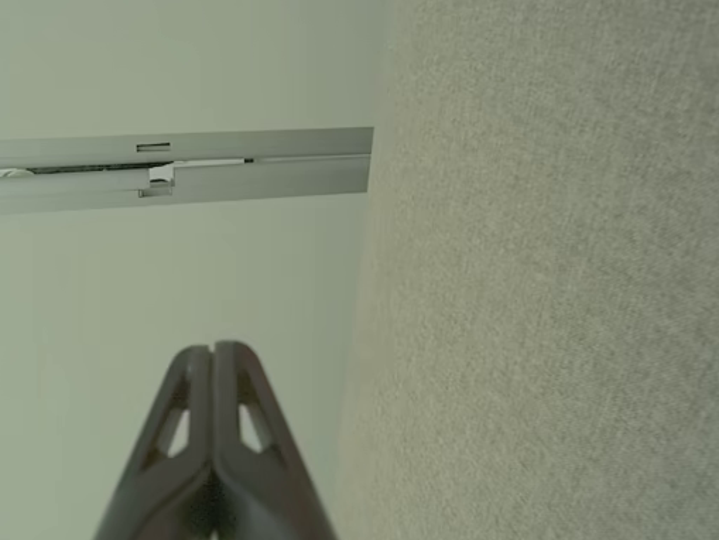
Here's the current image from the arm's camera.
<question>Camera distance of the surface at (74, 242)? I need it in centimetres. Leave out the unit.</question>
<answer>72.2</answer>
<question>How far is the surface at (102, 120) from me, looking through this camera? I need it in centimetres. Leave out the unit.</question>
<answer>69.4</answer>
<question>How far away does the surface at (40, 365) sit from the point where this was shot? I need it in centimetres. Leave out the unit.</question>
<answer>77.1</answer>
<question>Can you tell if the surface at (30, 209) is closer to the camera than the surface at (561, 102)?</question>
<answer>No.</answer>
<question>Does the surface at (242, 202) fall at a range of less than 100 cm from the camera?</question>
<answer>Yes.</answer>
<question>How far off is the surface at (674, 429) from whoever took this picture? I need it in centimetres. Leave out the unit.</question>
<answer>19.3</answer>
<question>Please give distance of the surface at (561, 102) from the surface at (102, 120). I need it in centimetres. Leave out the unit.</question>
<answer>57.1</answer>
